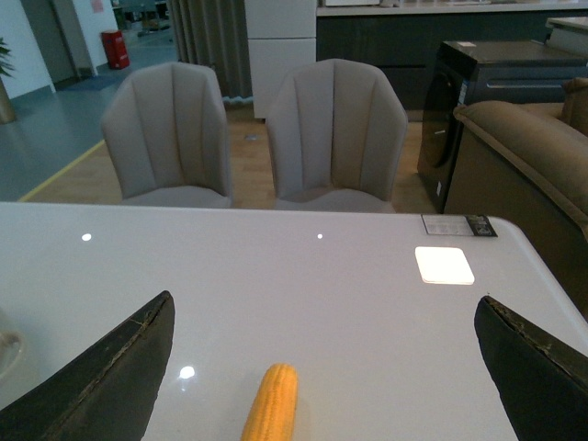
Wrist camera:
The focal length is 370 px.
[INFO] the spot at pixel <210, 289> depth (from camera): 607 mm
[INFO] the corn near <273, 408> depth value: 368 mm
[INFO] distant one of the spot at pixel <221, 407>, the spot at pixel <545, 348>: the spot at pixel <221, 407>
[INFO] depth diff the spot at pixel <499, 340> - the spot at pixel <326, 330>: -441 mm
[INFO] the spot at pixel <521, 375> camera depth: 82 mm
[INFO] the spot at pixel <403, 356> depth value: 490 mm
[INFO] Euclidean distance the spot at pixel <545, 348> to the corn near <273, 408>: 341 mm
